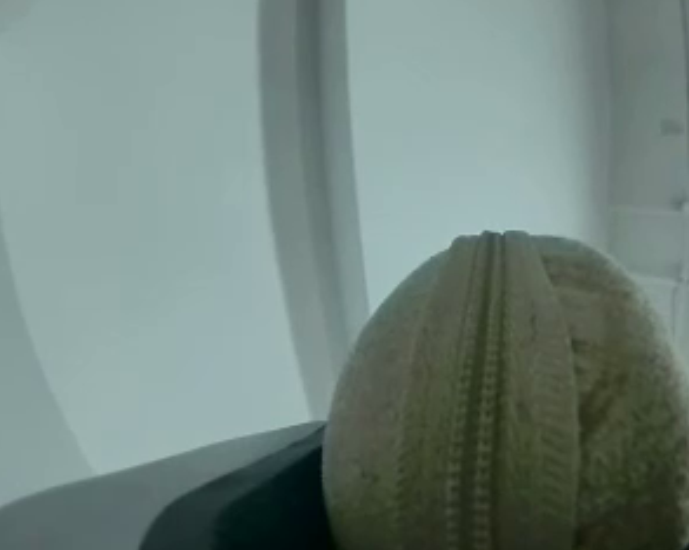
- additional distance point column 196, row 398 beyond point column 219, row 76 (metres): 0.122
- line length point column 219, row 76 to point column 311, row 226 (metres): 0.414
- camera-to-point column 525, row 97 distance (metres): 1.053
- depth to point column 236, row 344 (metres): 0.892
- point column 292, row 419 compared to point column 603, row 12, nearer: point column 292, row 419
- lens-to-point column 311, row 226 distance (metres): 0.922
